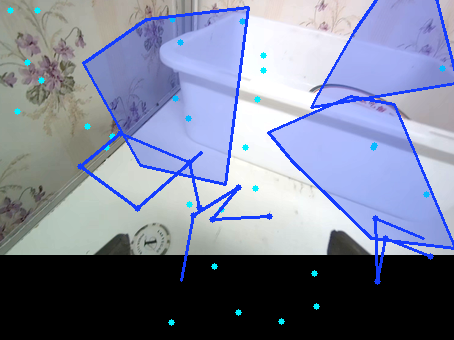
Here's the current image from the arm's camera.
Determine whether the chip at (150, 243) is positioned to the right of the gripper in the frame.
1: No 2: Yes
1
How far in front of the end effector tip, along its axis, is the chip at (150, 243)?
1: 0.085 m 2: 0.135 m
1
